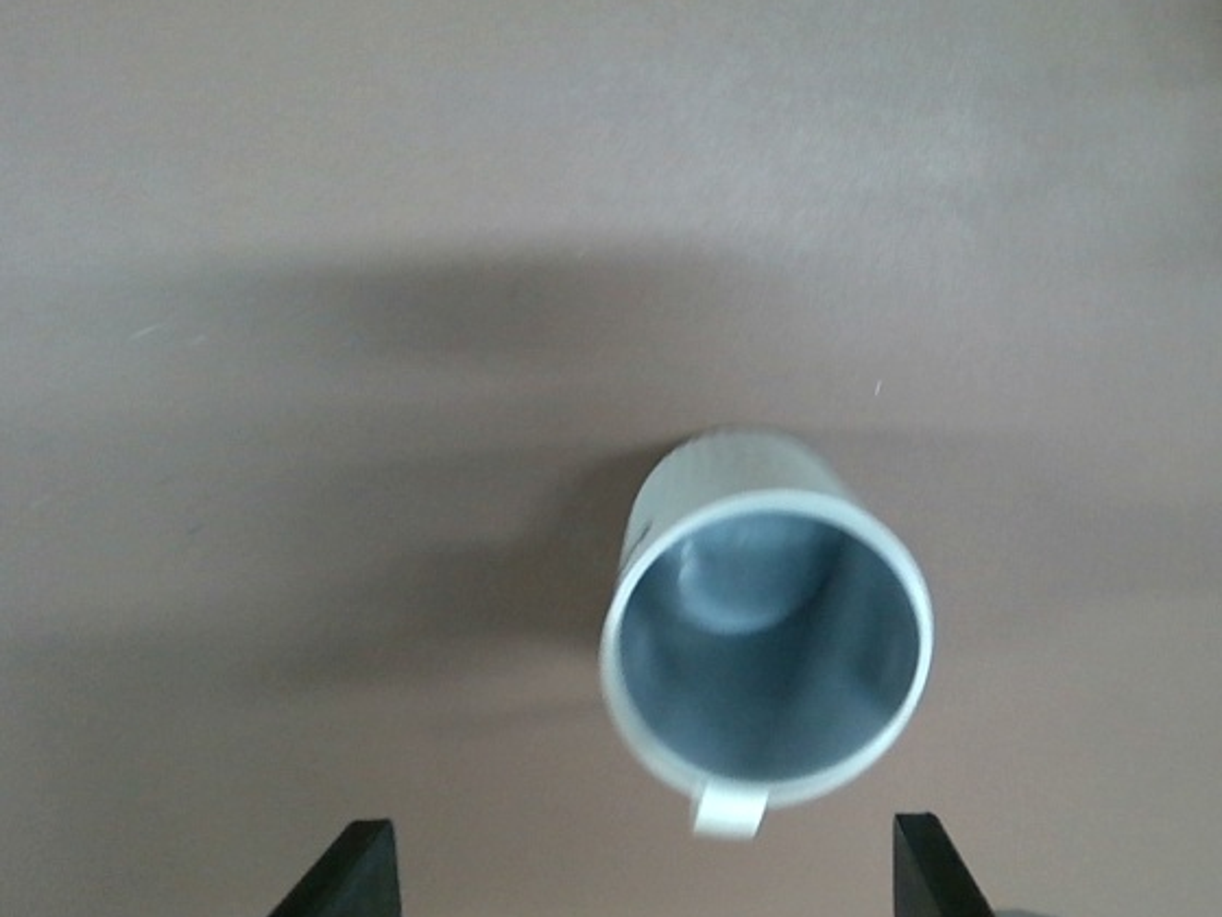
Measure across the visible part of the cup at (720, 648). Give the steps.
True size ≈ 8.8 cm
Edge pixels: (618, 730), (879, 522)
Size in the image = √((879 - 618)² + (730 - 522)²) = 334 px
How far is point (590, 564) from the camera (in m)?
0.302
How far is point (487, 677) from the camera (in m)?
0.316
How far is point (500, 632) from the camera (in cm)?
31.0
